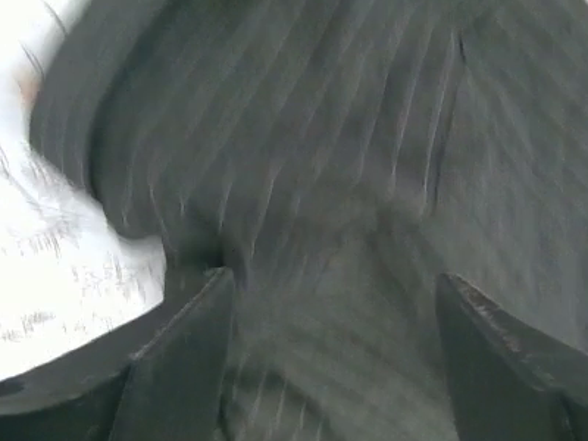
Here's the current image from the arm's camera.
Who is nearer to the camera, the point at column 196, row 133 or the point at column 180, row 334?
The point at column 180, row 334 is nearer the lens.
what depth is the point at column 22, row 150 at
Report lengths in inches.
It's 9.5 in away.
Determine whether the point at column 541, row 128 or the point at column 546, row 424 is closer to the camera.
Should be the point at column 546, row 424.
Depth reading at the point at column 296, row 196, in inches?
The point at column 296, row 196 sits about 9.4 in away.
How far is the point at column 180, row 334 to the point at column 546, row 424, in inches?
Looks like 2.4 in.
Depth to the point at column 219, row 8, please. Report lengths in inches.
9.1 in, roughly.
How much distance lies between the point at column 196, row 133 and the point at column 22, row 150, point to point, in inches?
It comes to 2.9 in.
